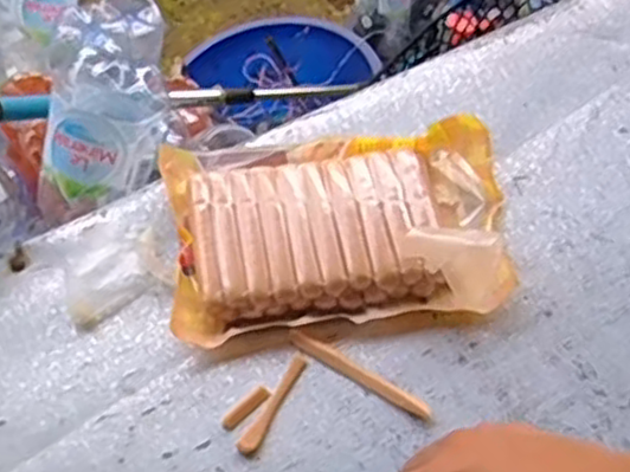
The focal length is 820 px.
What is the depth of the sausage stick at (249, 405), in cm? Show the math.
Edge pixels: (222, 427), (267, 387)
True span ~ 3.5 cm
Span in the image = sqrt((267 - 222)**2 + (427 - 387)**2) = 60 px
Depth = focal length * true span / span in the image = 820 * 3.5 / 60 = 47.8 cm
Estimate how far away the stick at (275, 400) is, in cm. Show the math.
Edge pixels: (303, 355), (242, 455)
True span ~ 6.8 cm
Span in the image = sqrt((303 - 242)**2 + (455 - 355)**2) = 117 px
Depth = focal length * true span / span in the image = 820 * 6.8 / 117 = 47.7 cm
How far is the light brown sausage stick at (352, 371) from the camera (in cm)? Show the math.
Edge pixels: (290, 333), (432, 416)
True span ~ 9.8 cm
Span in the image = sqrt((432 - 290)**2 + (416 - 333)**2) = 164 px
Depth = focal length * true span / span in the image = 820 * 9.8 / 164 = 49.0 cm
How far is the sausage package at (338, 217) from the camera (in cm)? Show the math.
Edge pixels: (178, 237), (503, 201)
True span ~ 20.6 cm
Span in the image = sqrt((503 - 178)**2 + (237 - 201)**2) = 327 px
Depth = focal length * true span / span in the image = 820 * 20.6 / 327 = 51.7 cm
